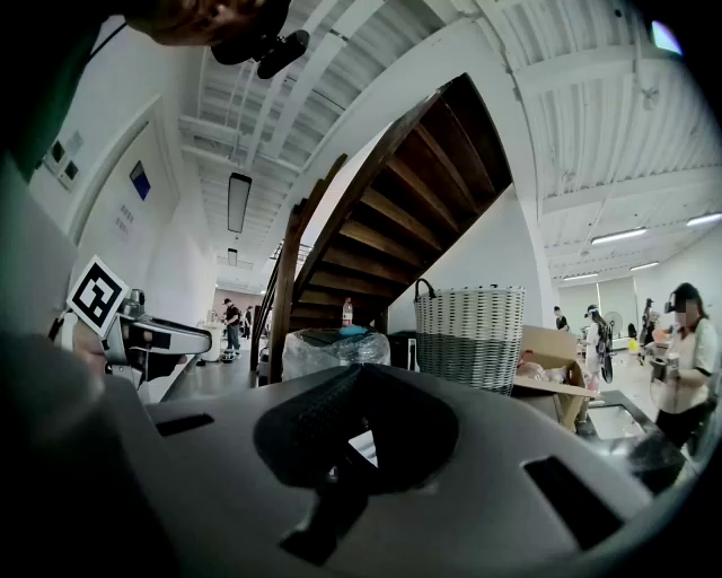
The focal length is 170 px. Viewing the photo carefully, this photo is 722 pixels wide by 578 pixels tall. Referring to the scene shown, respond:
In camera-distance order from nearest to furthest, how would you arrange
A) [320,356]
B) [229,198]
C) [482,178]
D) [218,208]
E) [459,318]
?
[459,318] < [320,356] < [482,178] < [229,198] < [218,208]

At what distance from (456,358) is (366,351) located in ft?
1.862

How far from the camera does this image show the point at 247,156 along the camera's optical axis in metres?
1.123

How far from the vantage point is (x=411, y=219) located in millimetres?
1463

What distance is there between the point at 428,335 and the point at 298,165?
168.6 cm

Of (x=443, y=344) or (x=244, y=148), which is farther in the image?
(x=244, y=148)

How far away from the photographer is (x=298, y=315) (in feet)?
6.050

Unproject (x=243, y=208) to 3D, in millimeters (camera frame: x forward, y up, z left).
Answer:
(1717, 915, 1447)

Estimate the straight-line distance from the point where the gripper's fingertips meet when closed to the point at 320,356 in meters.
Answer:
0.844

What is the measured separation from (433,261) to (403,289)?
1.789 ft

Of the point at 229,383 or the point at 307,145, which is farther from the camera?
the point at 229,383

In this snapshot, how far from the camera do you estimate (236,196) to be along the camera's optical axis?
4.953 feet

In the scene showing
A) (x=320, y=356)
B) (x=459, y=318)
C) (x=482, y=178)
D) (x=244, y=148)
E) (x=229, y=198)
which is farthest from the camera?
(x=229, y=198)

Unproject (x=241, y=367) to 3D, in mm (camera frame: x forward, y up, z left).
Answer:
(2989, -1785, 2583)

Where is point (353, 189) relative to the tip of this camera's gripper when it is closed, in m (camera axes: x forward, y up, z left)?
(0.968, 0.699, 0.056)

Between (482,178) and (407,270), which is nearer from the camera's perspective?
(482,178)

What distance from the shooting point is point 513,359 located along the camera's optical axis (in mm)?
368

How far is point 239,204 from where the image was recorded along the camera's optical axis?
5.416 ft

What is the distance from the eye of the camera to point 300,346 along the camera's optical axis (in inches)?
38.07

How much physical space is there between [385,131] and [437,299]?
3.949 feet

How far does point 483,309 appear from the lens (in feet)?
1.289

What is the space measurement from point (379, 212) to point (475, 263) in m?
1.178

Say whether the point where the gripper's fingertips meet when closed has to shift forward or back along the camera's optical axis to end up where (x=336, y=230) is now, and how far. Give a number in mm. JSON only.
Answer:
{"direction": "forward", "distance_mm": 1092}

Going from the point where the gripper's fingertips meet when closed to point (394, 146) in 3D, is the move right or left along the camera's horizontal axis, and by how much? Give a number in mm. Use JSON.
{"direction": "right", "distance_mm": 195}

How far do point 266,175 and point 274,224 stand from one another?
100.0 cm

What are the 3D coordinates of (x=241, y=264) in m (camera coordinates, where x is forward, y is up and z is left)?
(4.346, 0.560, 3.513)

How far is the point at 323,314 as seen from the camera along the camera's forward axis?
2049 mm
